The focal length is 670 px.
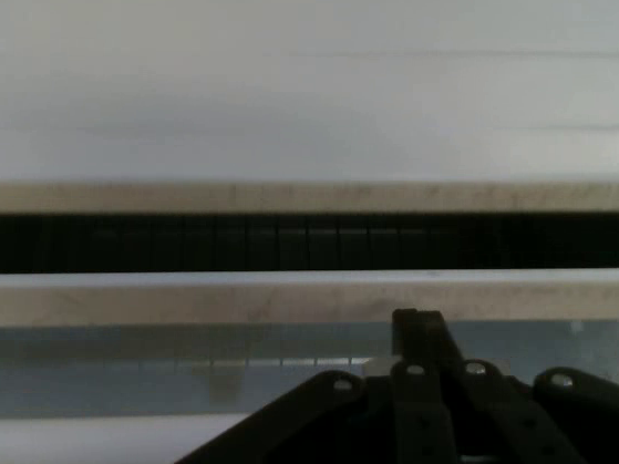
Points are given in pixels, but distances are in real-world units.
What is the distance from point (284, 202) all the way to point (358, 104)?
0.043 metres

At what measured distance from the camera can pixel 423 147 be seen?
22.7cm

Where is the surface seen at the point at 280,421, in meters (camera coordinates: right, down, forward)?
(-0.005, 0.034, 0.120)

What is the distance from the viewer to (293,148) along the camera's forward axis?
0.224 meters

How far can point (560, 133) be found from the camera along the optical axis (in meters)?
0.234

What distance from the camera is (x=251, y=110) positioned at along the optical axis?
9.01 inches

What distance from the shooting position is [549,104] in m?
0.237

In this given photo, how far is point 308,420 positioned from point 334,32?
16.3 centimetres

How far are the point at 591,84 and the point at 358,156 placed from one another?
0.090 metres

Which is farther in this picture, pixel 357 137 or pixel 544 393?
pixel 357 137

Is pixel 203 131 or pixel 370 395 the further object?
pixel 203 131

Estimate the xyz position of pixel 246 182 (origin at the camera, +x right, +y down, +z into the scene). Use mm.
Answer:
(-21, -17, 221)

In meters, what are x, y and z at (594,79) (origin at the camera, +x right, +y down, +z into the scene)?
(0.101, -0.055, 0.243)

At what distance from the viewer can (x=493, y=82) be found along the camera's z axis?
9.39 inches

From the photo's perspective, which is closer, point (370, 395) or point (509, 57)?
point (370, 395)

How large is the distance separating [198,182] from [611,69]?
0.504 feet

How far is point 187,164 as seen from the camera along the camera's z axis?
0.729 ft

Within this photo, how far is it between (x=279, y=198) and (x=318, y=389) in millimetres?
103

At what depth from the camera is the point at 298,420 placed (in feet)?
0.394

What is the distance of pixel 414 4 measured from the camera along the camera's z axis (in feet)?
0.828

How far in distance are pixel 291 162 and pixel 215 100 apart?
1.40 inches
